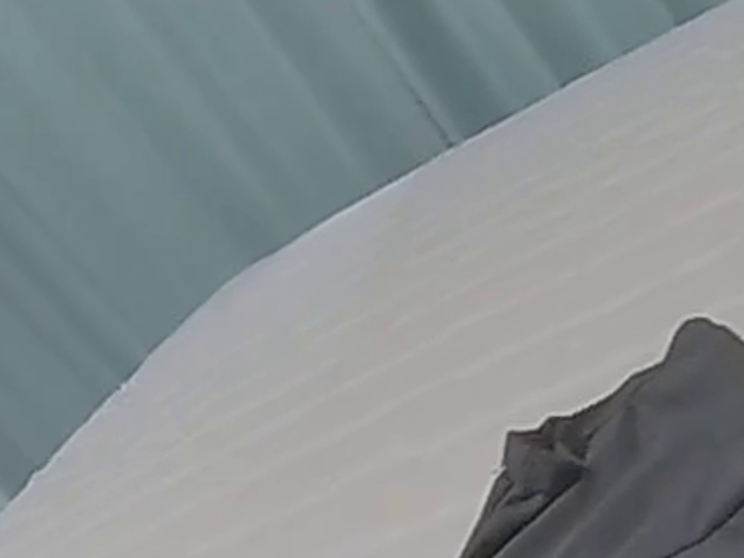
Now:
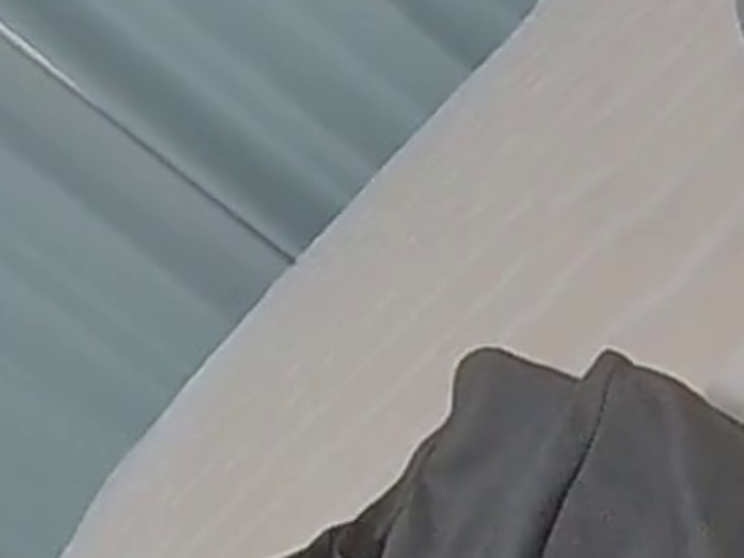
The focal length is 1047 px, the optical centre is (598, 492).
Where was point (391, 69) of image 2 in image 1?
out of view
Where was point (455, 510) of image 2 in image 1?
[661, 434]
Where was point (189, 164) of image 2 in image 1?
[377, 20]
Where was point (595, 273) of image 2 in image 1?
out of view
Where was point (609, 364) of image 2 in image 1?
out of view
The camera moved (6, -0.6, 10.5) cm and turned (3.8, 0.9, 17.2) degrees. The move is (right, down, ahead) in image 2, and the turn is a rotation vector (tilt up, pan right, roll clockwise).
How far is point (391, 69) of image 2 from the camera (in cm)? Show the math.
Same point in image 1: out of view, so can't triangulate
Estimated depth: about 144.5 cm
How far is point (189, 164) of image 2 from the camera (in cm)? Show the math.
Same point in image 1: (377, 20)
Lens distortion: too large to triangulate
Estimated depth: about 152.3 cm
